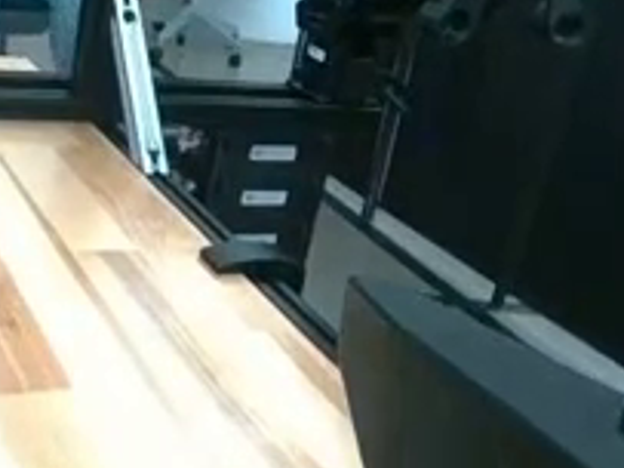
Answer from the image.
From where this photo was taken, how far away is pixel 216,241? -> Approx. 62 centimetres.
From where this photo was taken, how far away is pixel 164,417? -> Approx. 44 centimetres.
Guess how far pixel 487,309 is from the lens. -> Approx. 274 centimetres.
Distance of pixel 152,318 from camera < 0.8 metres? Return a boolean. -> True
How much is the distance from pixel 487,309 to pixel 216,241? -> Approx. 218 centimetres.
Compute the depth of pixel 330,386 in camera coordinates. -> Approx. 51 centimetres.
